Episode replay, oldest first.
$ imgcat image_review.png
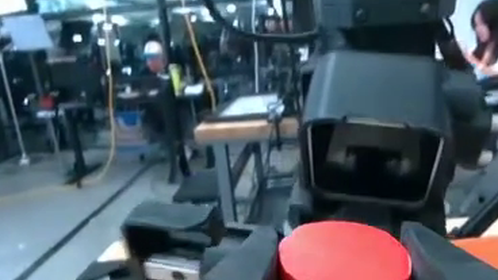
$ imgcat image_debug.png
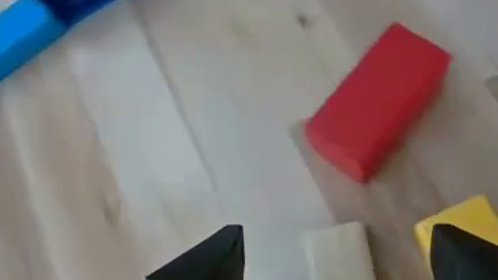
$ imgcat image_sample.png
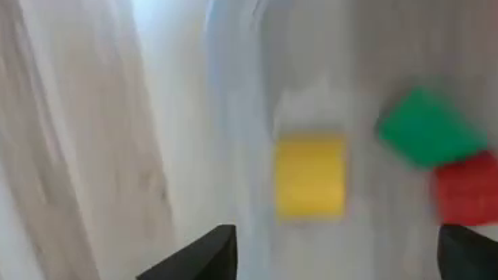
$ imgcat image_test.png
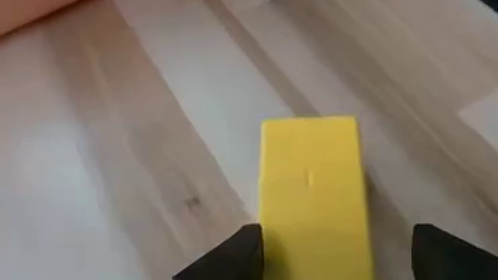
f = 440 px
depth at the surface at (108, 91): 0.19 metres.
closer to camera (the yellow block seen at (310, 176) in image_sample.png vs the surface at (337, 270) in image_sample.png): The yellow block seen at (310, 176) in image_sample.png.
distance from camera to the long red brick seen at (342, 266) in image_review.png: 0.09 metres.
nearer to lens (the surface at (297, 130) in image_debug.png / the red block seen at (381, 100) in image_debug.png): The red block seen at (381, 100) in image_debug.png.
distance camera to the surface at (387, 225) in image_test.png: 0.14 metres.
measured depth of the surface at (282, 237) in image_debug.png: 0.20 metres.
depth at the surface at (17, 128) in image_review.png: 5.25 metres.
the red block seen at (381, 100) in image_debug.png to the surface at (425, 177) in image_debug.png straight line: 0.04 metres.
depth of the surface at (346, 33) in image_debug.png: 0.22 metres.
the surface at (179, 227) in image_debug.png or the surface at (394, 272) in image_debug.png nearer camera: The surface at (394, 272) in image_debug.png.
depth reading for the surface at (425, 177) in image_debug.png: 0.19 metres.
